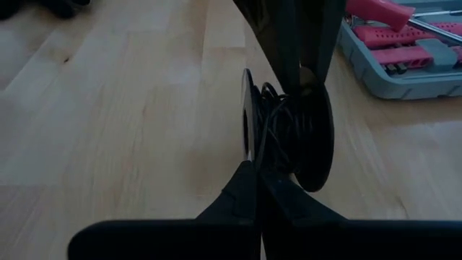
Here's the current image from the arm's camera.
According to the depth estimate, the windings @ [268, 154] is 11 cm from the camera.
